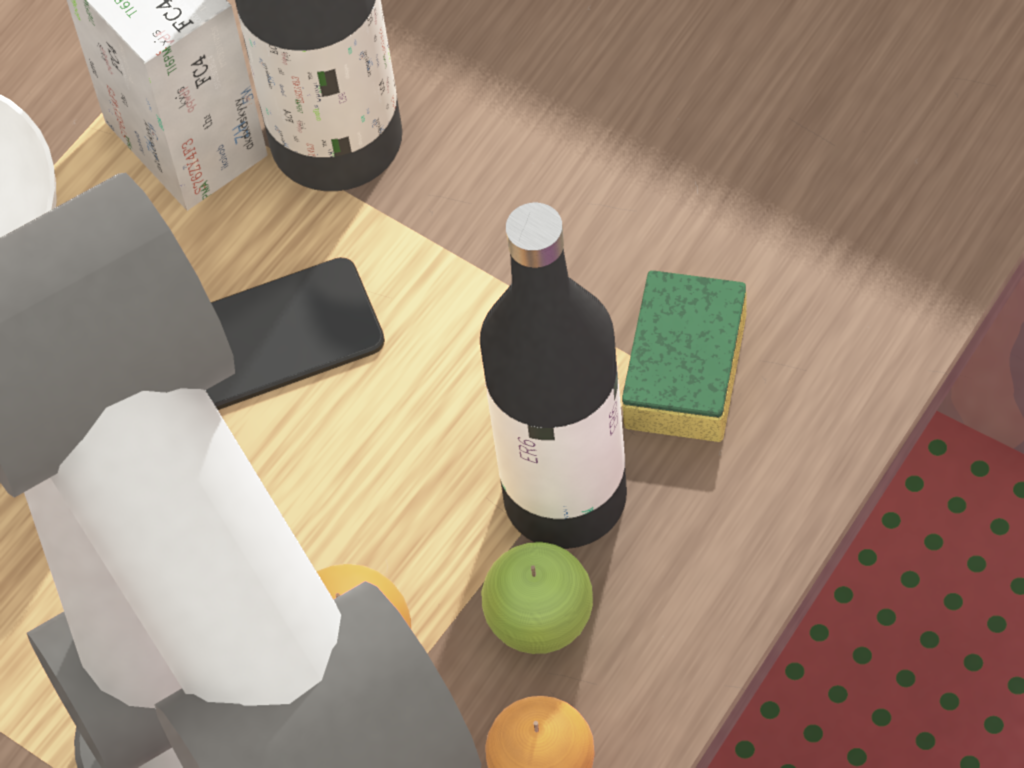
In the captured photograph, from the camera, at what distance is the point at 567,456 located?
182.0 cm

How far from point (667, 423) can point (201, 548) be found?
0.707 meters

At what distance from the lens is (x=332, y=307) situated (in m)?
2.007

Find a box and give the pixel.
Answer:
(173, 88)

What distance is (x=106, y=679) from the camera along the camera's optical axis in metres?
1.669

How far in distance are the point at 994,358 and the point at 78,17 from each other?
970 mm

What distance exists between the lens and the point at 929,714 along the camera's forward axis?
263.6 centimetres

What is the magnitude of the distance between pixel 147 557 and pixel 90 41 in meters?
0.792

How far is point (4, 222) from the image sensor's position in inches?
81.04

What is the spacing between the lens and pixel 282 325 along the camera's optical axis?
6.573ft

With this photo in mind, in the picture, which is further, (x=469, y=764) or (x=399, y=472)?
(x=399, y=472)

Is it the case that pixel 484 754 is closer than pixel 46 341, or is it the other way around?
pixel 46 341

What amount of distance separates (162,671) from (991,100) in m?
0.725

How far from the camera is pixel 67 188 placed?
2077 mm

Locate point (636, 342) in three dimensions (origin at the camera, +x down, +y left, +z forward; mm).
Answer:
(-25, -76, 1946)

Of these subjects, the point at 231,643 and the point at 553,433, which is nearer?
the point at 231,643

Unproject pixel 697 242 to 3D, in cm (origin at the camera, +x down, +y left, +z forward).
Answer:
(-9.0, -11.8, 202.3)

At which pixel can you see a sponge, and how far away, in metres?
[684,356], 1.939 metres

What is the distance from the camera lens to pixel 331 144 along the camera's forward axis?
2.015m
